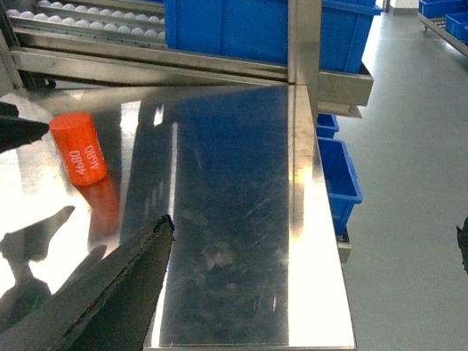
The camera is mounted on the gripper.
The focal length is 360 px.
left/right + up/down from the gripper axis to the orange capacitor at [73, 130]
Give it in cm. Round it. left 26 centimetres / down 12 centimetres
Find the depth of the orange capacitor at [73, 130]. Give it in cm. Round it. 41 centimetres
